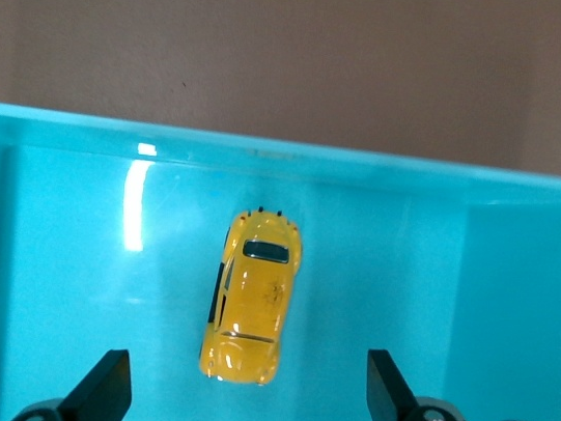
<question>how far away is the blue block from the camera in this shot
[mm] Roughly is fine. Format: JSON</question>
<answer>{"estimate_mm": null}</answer>
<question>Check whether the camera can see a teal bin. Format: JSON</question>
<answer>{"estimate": true}</answer>
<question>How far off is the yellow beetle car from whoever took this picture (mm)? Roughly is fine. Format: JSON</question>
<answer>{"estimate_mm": 212}</answer>
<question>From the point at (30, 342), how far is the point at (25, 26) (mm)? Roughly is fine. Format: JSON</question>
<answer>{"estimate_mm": 189}</answer>
